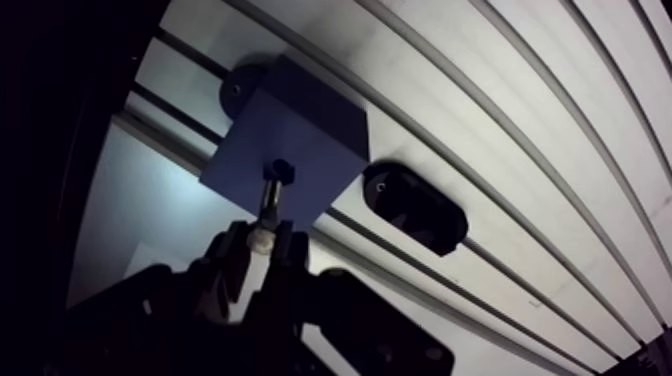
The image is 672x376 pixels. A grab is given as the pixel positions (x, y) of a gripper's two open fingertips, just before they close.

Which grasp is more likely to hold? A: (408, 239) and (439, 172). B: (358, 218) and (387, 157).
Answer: A

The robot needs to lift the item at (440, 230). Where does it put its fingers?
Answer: [[399, 237], [453, 179]]

